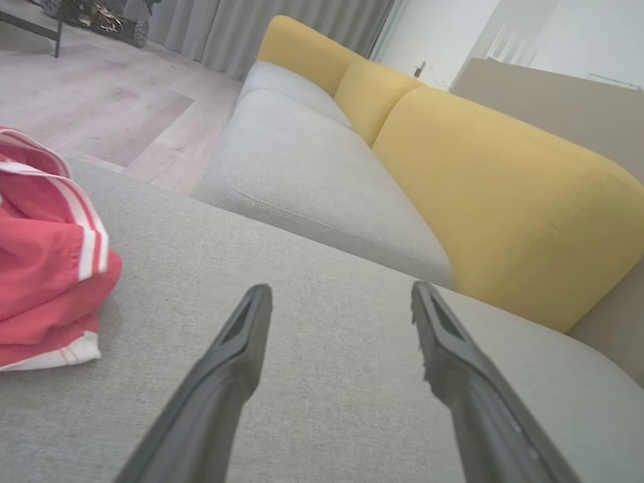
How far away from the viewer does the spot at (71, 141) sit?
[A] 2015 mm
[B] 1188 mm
[B]
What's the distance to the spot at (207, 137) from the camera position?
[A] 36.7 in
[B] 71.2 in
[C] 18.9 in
[B]
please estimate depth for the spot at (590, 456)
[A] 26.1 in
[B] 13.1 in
[B]
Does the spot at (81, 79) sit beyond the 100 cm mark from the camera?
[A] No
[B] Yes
[B]
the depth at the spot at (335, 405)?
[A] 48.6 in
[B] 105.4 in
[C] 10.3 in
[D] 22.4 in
[C]
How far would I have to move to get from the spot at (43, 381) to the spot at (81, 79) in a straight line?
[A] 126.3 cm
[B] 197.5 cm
[B]
